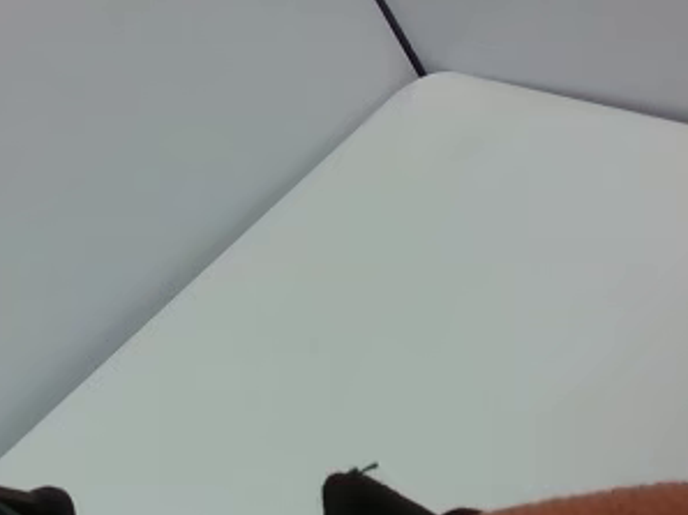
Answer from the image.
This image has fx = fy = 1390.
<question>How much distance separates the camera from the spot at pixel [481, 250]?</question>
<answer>about 637 mm</answer>
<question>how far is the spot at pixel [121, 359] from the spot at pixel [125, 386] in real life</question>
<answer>about 27 mm</answer>
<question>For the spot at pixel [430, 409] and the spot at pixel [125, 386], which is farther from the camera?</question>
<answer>the spot at pixel [125, 386]</answer>
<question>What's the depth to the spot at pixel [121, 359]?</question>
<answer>about 725 mm</answer>
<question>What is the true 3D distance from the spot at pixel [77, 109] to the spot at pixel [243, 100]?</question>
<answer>about 97 mm</answer>
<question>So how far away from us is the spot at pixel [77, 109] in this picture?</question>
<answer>about 718 mm</answer>
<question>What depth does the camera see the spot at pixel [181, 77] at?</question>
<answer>about 745 mm</answer>
